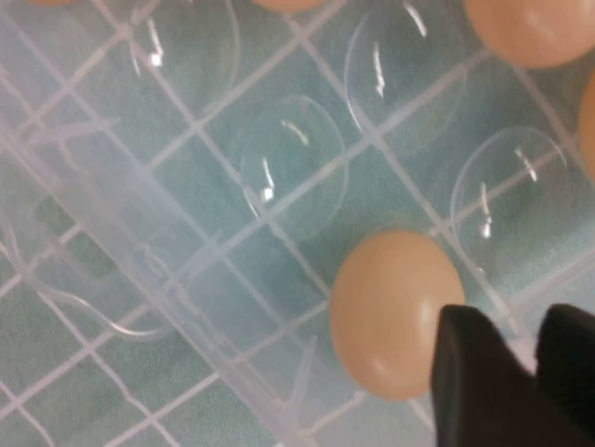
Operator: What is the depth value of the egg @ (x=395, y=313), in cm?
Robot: Roughly 16.7 cm.
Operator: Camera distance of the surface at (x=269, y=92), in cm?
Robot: Estimated at 19.0 cm.
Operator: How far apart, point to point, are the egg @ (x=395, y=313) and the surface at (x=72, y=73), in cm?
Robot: About 14.6 cm apart.
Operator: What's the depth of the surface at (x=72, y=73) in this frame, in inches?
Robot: 8.3 in from the camera.
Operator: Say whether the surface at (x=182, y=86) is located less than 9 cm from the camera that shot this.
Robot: Nope.
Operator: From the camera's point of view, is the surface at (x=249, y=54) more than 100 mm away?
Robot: Yep.
